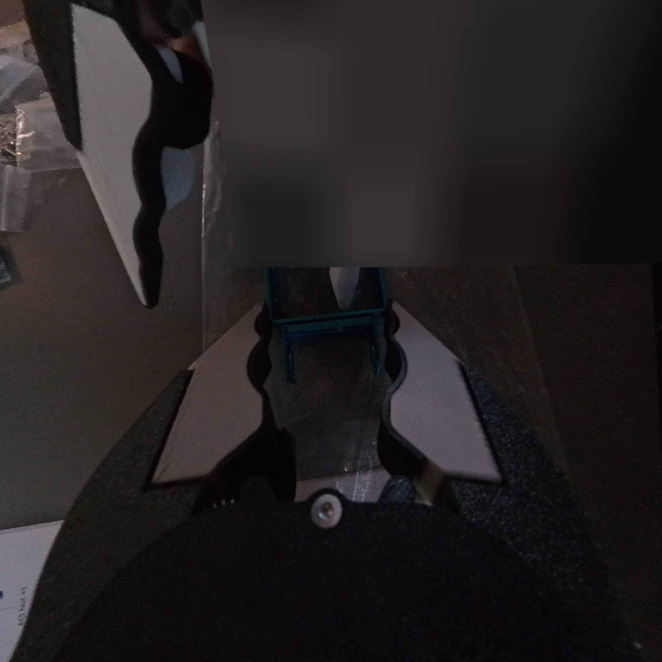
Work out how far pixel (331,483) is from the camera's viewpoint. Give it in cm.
13.5cm
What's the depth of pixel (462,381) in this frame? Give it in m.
0.086m
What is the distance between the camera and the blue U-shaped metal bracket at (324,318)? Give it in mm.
131mm
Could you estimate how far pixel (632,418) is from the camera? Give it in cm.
14.1cm
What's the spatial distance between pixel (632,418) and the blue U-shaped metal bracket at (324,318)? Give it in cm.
16.5cm
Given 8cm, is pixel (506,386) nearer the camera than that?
no
